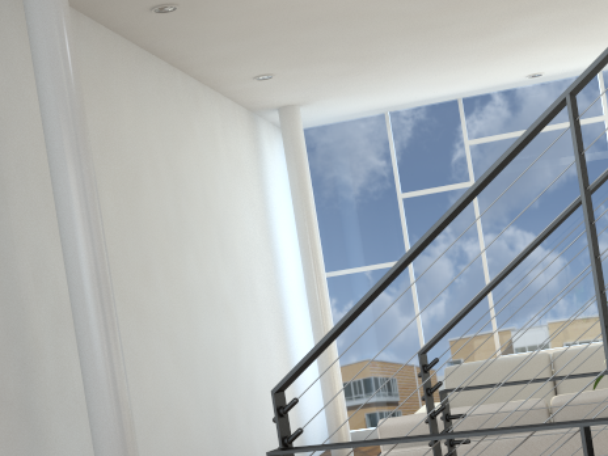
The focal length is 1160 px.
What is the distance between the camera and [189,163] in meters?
6.21

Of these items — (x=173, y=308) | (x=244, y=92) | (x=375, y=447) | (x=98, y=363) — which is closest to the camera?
(x=98, y=363)

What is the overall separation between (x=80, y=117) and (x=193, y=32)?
6.08 ft

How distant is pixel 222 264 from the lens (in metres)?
6.50

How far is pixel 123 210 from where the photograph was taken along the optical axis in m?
5.08

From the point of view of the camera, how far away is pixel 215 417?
19.3ft

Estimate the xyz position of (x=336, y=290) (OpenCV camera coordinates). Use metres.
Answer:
(0.24, 0.48, 8.83)

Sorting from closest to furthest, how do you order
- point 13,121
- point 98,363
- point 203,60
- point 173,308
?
point 98,363 < point 13,121 < point 173,308 < point 203,60

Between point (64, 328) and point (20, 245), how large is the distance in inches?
15.8

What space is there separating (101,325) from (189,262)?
83.8 inches

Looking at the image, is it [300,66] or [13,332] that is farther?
[300,66]

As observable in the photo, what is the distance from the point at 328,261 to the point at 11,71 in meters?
4.89

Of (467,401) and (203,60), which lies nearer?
(203,60)

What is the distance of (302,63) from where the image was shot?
667cm

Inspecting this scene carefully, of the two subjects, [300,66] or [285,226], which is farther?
[285,226]

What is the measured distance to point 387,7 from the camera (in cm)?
573

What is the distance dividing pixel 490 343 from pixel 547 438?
4.52 m

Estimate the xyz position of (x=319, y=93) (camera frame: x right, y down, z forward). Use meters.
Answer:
(0.10, -0.86, 7.63)

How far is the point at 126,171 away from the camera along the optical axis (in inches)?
205

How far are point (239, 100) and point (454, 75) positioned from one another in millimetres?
1441

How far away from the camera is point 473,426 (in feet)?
13.8

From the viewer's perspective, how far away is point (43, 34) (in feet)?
12.6

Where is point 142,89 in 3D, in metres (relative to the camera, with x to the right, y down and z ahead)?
(-0.78, -0.66, 5.64)
